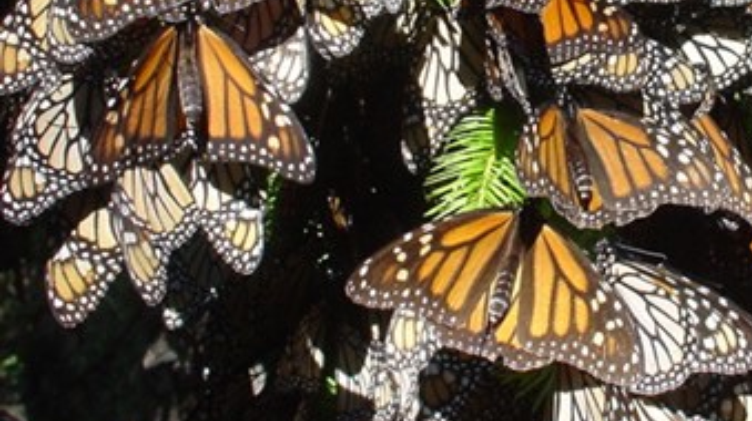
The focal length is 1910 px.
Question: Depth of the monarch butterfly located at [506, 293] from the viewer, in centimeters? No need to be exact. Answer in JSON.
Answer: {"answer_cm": 60}

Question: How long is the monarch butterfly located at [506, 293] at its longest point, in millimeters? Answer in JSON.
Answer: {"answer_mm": 85}

